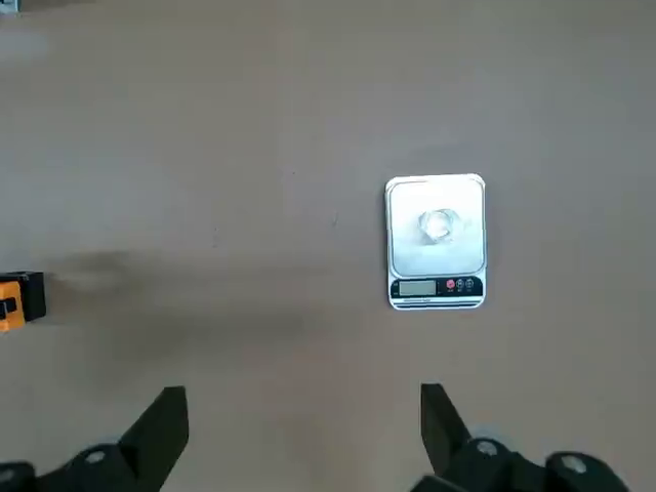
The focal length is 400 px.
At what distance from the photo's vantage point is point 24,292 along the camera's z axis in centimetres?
63.9

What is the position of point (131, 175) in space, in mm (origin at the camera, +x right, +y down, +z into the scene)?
(-321, -117, 641)

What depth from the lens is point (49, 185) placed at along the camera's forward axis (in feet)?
2.139

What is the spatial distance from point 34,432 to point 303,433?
0.480 meters

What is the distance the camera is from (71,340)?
67.6 cm

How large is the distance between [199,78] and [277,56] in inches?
5.00

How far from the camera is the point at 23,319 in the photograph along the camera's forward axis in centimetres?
63.6

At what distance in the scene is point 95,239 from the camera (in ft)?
2.151

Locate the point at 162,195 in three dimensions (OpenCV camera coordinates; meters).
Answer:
(-0.270, -0.085, 0.641)

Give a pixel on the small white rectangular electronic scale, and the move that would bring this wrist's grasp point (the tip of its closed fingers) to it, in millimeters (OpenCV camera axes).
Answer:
(436, 242), offset (167, -63, 434)

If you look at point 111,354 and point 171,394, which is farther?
point 111,354

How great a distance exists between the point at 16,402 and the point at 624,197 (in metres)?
1.058

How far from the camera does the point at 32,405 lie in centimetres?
69.2

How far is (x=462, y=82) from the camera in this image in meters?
0.592

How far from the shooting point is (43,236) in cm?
66.2

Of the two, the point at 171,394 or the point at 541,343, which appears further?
the point at 541,343

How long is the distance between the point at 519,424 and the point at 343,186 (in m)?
0.476

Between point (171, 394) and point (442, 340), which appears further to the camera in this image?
point (442, 340)
